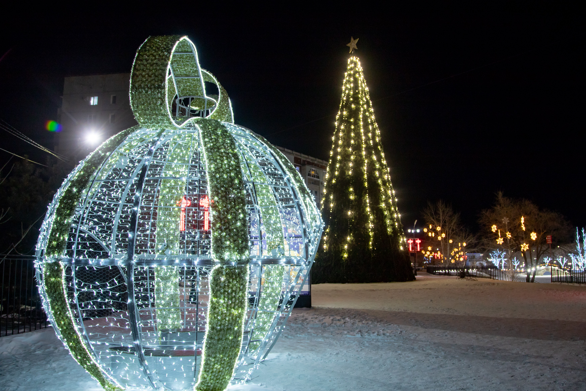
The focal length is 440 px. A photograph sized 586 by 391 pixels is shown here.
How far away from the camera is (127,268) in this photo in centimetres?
436

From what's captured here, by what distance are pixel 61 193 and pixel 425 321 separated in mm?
8134

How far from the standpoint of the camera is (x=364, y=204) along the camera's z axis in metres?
21.1

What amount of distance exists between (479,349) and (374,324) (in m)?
2.94

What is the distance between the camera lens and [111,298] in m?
14.0

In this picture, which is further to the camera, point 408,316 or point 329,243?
point 329,243

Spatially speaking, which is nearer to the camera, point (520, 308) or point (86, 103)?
point (520, 308)

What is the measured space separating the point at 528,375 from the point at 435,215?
48607mm

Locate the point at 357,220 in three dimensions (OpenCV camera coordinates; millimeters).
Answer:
(3100, 1216, 21092)

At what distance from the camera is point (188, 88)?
6.45 m

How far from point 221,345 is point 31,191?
30.5ft

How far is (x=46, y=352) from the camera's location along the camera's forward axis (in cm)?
712

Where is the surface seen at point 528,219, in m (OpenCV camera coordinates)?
(22.10, 2.23, 40.91)

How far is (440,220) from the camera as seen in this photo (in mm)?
50046

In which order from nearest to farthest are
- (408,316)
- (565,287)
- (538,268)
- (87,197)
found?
(87,197), (408,316), (565,287), (538,268)

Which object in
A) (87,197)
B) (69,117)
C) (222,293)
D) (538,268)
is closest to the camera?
(222,293)

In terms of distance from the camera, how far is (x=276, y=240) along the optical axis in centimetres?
672

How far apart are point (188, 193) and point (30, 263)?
703cm

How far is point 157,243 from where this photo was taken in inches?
259

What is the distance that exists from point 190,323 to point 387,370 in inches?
253

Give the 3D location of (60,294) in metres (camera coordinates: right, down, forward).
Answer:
(-2.43, 1.03, 4.70)

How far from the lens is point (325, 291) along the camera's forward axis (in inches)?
698

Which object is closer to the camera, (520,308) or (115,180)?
(115,180)
